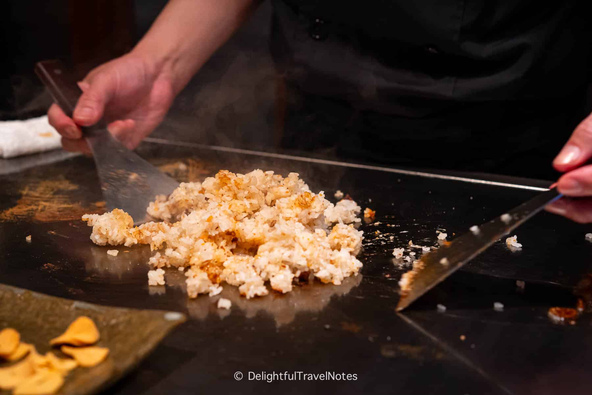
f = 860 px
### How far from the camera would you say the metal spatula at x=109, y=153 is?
Estimated at 774 mm.

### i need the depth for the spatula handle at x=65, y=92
About 828 mm from the camera.

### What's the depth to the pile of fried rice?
Around 616 mm.

